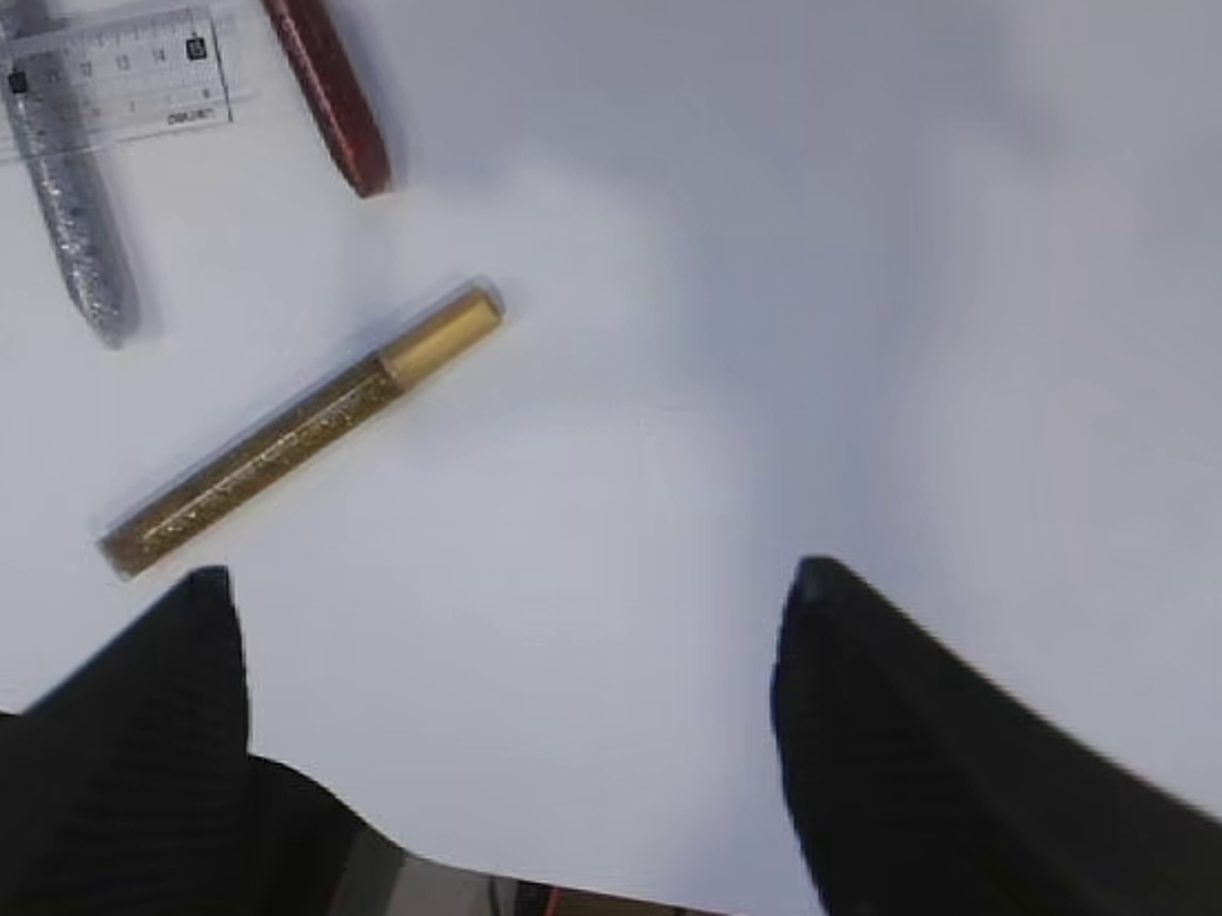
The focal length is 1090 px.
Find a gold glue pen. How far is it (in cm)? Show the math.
Location: (287, 440)
Endpoints: (112, 560), (493, 301)
Size in the image = sqrt((493 - 112)^2 + (560 - 301)^2) = 461 px
Physical size ≈ 12.7 cm
Distance from the camera = focal length * physical size / size in the image = 1090 * 12.7 / 461 = 30.0 cm
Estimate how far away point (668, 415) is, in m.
0.293
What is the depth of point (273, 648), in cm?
31.3
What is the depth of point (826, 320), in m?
0.285
